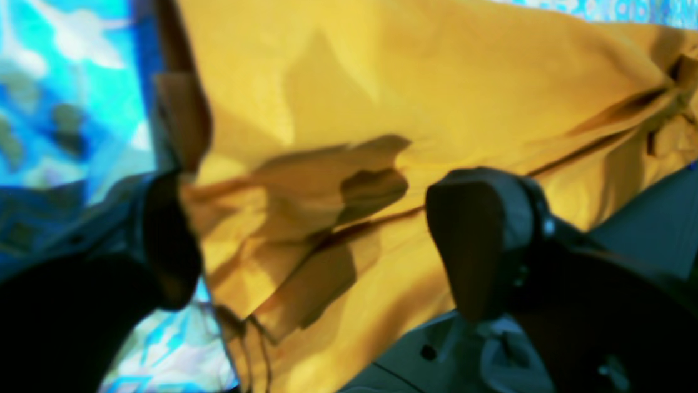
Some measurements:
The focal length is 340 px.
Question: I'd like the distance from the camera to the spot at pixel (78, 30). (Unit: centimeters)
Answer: 7.9 cm

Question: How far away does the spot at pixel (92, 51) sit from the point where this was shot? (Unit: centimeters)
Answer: 7.5 cm

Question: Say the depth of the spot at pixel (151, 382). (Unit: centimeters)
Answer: 10.6 cm

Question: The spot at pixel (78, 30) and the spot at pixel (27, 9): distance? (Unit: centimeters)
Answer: 1.0 cm

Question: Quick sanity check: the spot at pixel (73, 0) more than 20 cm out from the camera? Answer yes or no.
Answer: no

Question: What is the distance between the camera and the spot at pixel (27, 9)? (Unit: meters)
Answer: 0.074 m

